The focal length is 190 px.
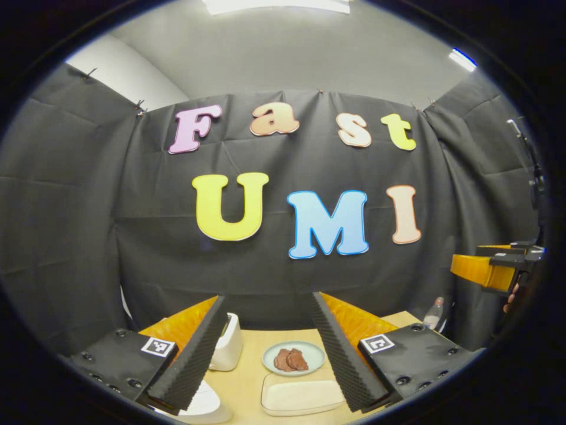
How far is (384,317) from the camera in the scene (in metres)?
0.738

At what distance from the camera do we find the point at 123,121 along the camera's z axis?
29.60 inches

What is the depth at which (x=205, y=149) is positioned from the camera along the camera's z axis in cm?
87.4

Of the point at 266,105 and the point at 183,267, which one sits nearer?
the point at 183,267

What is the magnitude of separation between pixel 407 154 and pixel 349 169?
1.329ft

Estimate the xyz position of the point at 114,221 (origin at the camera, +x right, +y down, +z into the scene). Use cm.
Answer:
(-93.3, 5.2, 73.2)

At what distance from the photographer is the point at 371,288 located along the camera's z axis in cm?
79.0

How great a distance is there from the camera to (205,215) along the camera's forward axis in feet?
2.677

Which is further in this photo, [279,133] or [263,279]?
[279,133]

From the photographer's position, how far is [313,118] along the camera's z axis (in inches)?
34.97

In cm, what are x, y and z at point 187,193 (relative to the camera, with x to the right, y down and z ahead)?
(-46.4, -10.8, 82.7)

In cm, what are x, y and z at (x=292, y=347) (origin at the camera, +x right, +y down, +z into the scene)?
(5.6, 59.9, 56.0)

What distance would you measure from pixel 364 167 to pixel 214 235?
32.08 inches

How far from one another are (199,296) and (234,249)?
33.1 cm

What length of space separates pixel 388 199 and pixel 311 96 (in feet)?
2.557

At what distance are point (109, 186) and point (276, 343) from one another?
1.243m

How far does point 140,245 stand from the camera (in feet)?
2.477

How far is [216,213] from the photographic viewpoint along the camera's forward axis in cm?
82.1

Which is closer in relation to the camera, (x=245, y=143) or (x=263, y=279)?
(x=263, y=279)

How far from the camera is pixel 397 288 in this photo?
782 millimetres

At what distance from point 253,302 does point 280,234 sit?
39.0 cm
